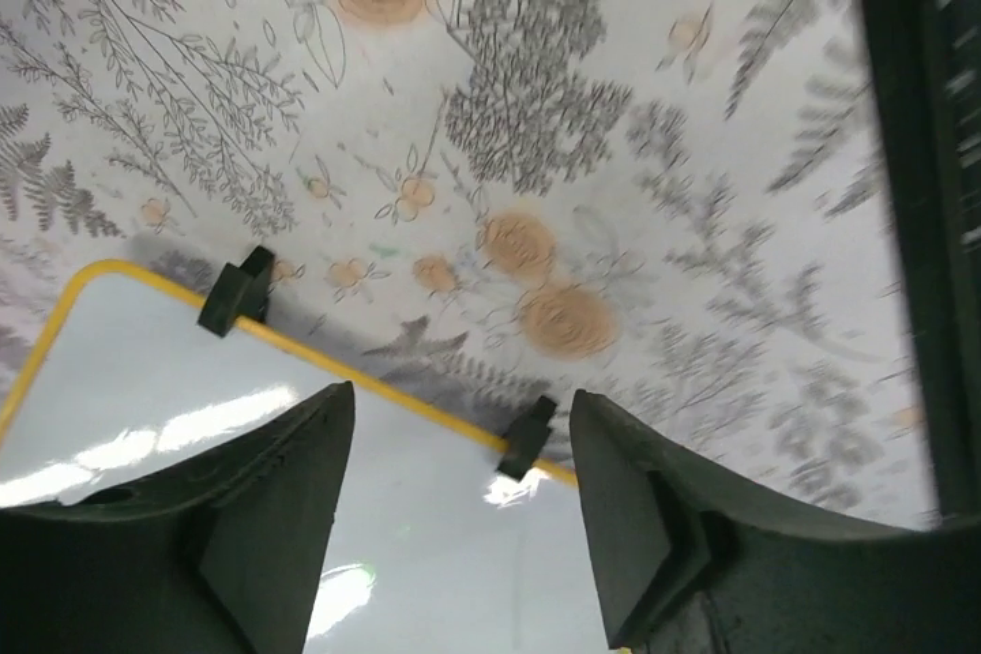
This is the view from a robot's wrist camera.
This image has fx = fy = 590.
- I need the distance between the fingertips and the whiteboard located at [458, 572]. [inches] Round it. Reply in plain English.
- That's about 6 in.
